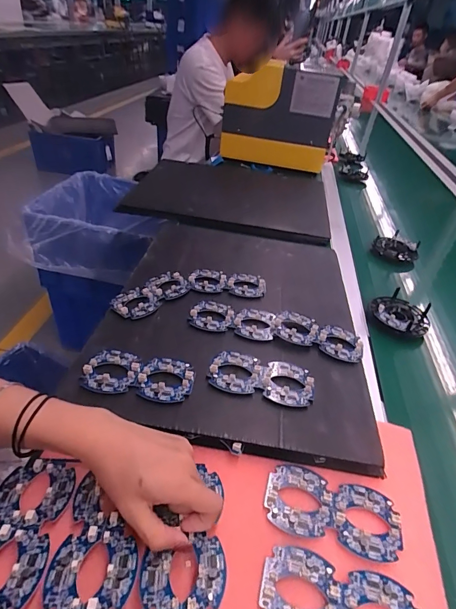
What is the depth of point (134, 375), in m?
0.433
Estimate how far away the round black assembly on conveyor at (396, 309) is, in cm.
63.2
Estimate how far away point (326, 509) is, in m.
0.359
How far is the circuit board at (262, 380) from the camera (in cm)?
45.7
